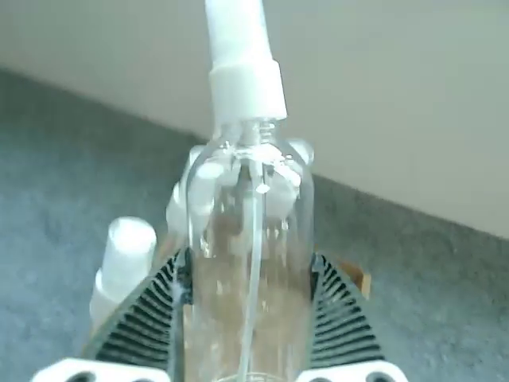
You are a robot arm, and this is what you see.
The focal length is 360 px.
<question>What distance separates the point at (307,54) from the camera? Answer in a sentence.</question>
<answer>From where the picture was taken, the point at (307,54) is about 14.0 inches away.</answer>
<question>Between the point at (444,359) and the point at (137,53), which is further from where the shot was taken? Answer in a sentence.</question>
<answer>For the point at (137,53) versus the point at (444,359), the deeper object is the point at (137,53).</answer>
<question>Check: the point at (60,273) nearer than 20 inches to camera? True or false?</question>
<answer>true</answer>
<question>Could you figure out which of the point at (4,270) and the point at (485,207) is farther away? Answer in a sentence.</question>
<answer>From the camera's viewpoint, the farther of the point at (4,270) and the point at (485,207) is the point at (485,207).</answer>
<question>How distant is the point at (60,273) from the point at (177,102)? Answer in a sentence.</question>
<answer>The Euclidean distance from the point at (177,102) to the point at (60,273) measures 9.3 inches.</answer>
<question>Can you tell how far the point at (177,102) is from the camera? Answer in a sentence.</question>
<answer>Relative to the camera, the point at (177,102) sits at a depth of 17.3 inches.</answer>
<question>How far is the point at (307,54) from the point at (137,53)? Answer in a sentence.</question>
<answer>A string stretched from the point at (307,54) to the point at (137,53) would measure 8.0 inches.</answer>
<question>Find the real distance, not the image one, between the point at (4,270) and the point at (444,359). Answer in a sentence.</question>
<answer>As the crow flies, the point at (4,270) to the point at (444,359) is 13.7 inches.</answer>
